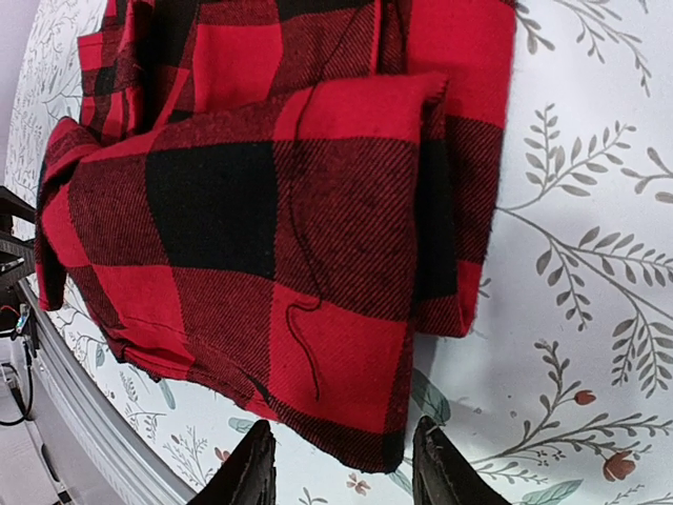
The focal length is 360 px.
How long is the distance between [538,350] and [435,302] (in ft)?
0.12

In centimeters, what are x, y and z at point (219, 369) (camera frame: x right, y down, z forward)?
(-4.9, 4.9, 13.6)

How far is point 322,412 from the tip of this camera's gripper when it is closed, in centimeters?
0.9

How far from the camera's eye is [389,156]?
2.78 inches

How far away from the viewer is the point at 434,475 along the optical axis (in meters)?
0.07

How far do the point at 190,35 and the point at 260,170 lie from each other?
0.10 meters

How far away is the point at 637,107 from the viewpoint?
69 millimetres

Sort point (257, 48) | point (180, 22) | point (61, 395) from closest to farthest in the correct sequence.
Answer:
1. point (257, 48)
2. point (180, 22)
3. point (61, 395)

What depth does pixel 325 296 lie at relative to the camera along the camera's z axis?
8.6cm

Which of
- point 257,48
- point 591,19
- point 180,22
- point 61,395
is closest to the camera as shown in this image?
point 591,19

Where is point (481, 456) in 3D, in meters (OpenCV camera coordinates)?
(0.048, 0.069, 0.100)

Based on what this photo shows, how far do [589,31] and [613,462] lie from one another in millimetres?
133

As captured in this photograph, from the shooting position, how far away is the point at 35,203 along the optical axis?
0.30 metres

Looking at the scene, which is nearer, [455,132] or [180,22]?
[455,132]

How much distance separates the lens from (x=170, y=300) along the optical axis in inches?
4.52

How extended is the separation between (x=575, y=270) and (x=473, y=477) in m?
0.06

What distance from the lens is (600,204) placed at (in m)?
0.08

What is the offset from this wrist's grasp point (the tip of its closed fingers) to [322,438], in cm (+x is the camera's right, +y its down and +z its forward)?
(-0.6, 0.5, 0.6)

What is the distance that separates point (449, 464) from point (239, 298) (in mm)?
73

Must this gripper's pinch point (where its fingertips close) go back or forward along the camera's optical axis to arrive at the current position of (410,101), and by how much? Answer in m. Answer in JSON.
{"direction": "back", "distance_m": 0.023}

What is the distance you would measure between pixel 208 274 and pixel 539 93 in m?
0.11

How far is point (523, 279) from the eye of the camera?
0.300ft

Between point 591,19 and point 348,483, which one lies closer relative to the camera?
point 591,19

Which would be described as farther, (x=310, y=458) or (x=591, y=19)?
(x=310, y=458)

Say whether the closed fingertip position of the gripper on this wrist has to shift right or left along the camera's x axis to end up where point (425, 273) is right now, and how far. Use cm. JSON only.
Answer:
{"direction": "right", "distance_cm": 2.1}

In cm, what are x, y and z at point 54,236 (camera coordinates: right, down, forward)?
(-10.7, -0.6, 10.6)

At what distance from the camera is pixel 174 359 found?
0.15m
